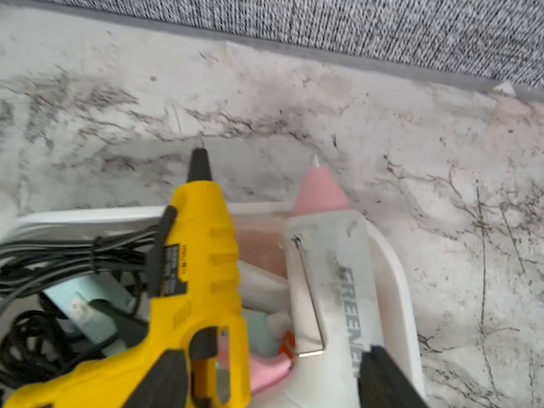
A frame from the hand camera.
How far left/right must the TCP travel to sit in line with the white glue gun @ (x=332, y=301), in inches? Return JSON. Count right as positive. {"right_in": 1.0}
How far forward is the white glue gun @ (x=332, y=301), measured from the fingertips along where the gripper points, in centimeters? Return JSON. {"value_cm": 5.5}
